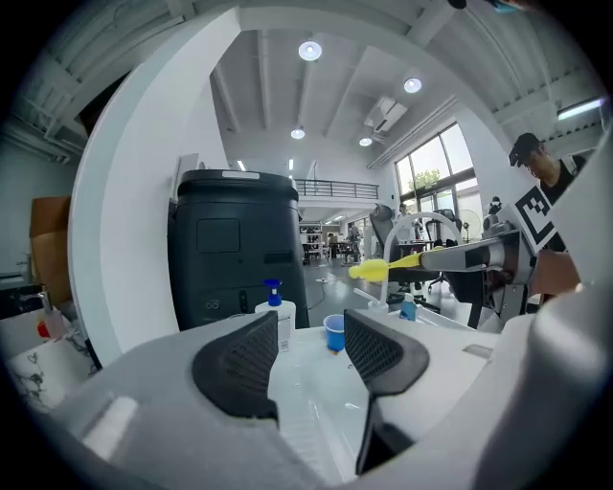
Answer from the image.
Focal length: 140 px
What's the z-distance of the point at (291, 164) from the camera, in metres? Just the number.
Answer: 5.59
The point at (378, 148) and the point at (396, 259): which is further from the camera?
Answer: point at (378, 148)
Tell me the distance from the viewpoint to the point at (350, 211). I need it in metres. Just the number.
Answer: 6.58
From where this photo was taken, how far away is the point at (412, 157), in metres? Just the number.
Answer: 4.62
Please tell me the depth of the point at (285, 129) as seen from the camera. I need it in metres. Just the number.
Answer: 4.96
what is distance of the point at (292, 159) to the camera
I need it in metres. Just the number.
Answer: 5.50
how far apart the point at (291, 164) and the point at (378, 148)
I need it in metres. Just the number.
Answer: 3.97
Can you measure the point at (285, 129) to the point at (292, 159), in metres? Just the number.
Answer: 1.25
